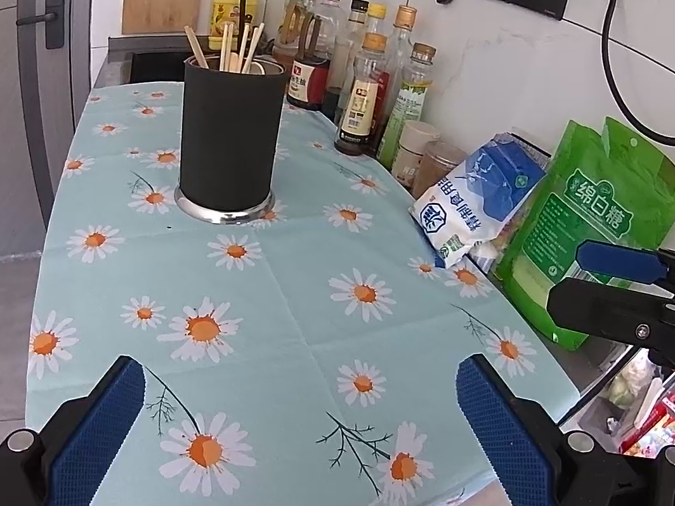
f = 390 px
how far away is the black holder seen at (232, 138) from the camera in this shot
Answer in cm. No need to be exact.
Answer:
about 37cm
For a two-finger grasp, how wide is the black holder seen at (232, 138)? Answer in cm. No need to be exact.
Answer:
about 10cm
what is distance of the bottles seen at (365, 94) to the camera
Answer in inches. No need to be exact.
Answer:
about 22in
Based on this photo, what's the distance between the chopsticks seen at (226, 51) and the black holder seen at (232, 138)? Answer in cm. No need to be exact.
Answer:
about 12cm
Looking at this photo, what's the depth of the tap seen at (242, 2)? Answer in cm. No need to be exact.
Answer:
about 101cm
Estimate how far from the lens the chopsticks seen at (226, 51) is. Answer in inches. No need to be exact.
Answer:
about 16in
